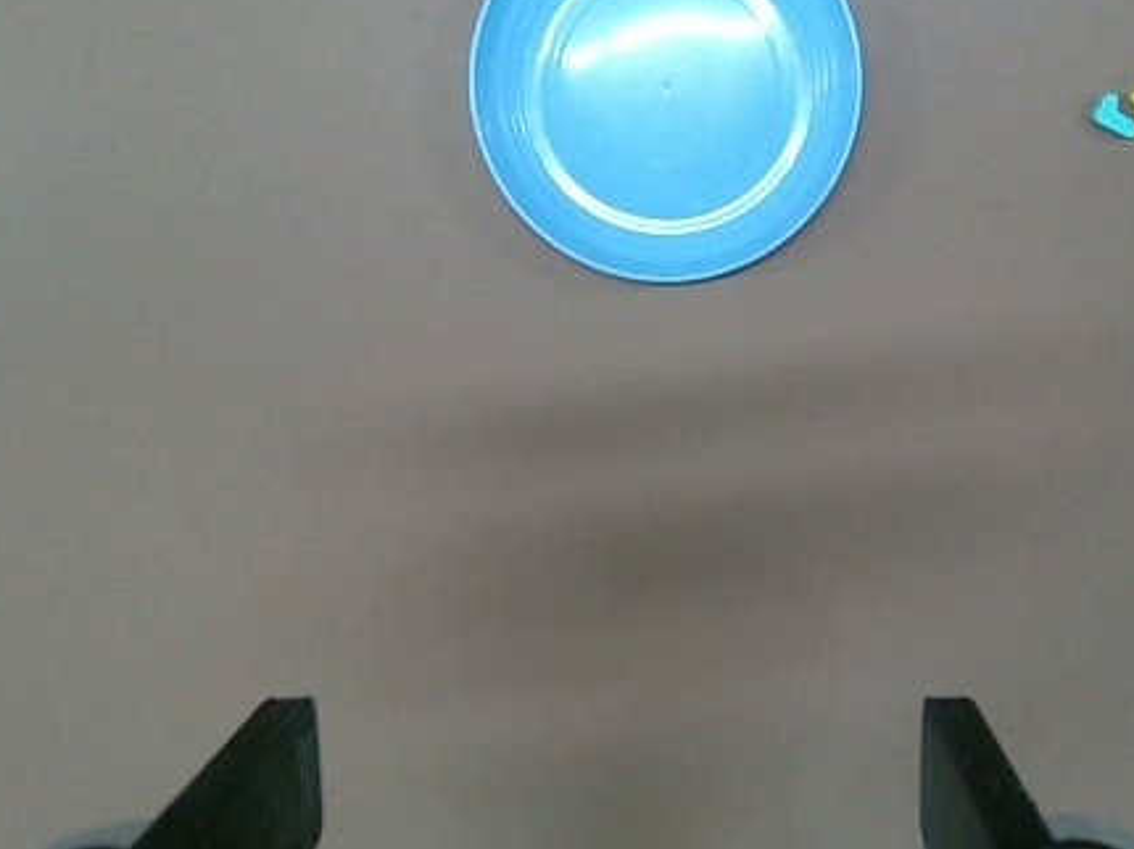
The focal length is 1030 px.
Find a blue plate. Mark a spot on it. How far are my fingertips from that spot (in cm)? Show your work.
Where the fingertips would meet: at (624, 719), depth ≈ 16.4 cm
Blue plate: at (665, 56), depth ≈ 53.0 cm
Ahead = object depth - fingertip depth = 53.0 - 16.4 = 36.6 cm
Right of the fingertips ≈ -0.1 cm
Down from the fingertips ≈ -20.6 cm
Straight-line distance = √(ahead² + right² + down²) = √(36.6² + (-0.1)² + (-20.6)²) = 42.0 cm
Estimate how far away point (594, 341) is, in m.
0.561
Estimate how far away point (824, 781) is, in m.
0.605
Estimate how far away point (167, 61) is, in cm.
53.6
